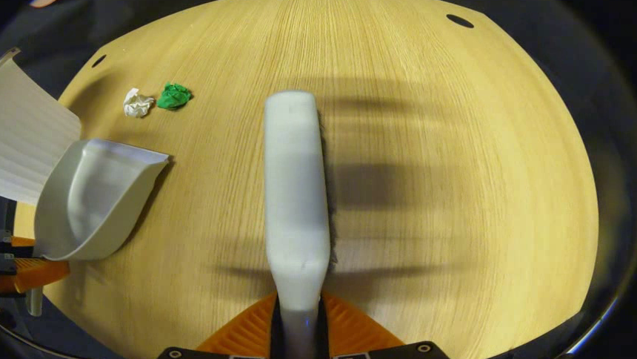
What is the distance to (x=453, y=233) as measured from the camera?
0.515ft

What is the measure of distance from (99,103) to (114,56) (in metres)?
0.220

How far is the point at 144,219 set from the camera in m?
0.175

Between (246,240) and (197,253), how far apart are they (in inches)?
1.80

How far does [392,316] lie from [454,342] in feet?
0.240

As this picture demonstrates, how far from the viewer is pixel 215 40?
25.5 cm

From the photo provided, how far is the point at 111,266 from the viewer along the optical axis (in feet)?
0.527

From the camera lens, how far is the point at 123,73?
266 mm

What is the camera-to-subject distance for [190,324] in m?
0.142

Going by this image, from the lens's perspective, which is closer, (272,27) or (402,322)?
(402,322)

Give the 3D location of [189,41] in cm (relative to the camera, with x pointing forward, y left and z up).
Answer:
(26.5, 18.7, 24.5)

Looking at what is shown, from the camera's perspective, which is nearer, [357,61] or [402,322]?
[402,322]

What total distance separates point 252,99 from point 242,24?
0.187 m

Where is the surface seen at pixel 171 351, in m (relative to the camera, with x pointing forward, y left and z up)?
(0.054, 0.054, -0.075)

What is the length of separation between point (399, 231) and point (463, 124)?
127mm

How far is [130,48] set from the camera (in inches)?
12.06

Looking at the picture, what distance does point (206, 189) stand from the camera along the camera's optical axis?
18.1cm

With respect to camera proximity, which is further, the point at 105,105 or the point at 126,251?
the point at 105,105

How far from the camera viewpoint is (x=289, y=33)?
243mm

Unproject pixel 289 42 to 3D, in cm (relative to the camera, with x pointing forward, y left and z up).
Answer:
(23.6, 2.9, 18.4)

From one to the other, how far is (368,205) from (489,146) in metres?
0.138
